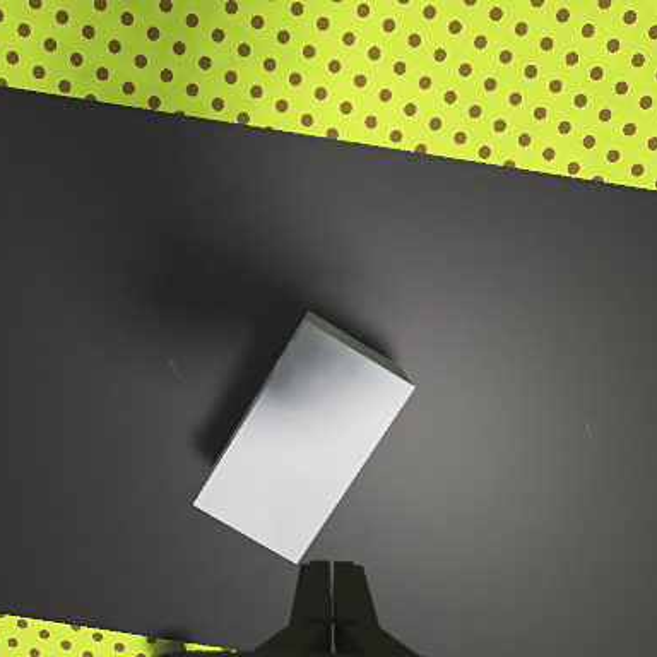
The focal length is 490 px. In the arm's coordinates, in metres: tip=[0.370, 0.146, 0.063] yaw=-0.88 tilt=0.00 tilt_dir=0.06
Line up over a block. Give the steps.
Block: at (303, 438)
Going straight down, the gripper lands at: (326, 462)
Error right in the picture ≈ -0.010 m
Error up in the picture ≈ 0.011 m
Picture right, in the arm's axes = (cos(yaw), sin(yaw)) = (cos(-0.88), sin(-0.88)) = (0.637, -0.771)
Picture up, in the arm's axes = (-sin(yaw), cos(yaw)) = (0.771, 0.637)
Move = error right · picture right + error up · picture up = -0.010 · (0.637, -0.771) + 0.011 · (0.771, 0.637) = (0.002, 0.015) m
Target = tip + move = (0.370, 0.146) + (0.002, 0.015) = (0.372, 0.161) m
Length of the move = √(0.002² + 0.015²) = 0.015 m
Lined up to begin with (within 0.02 m)? 0.015 < 0.02, so yes
